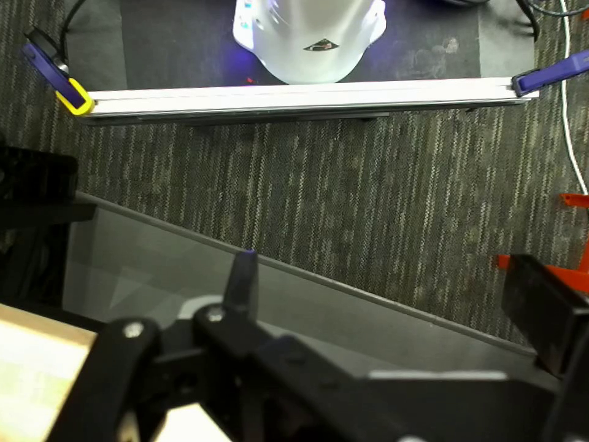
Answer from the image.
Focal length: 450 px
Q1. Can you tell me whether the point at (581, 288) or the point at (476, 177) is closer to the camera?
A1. the point at (581, 288)

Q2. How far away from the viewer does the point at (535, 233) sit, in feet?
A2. 4.4 ft

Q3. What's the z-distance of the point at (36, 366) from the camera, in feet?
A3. 1.2 ft

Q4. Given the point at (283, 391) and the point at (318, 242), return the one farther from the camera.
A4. the point at (318, 242)

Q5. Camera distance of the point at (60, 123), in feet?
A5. 4.4 ft

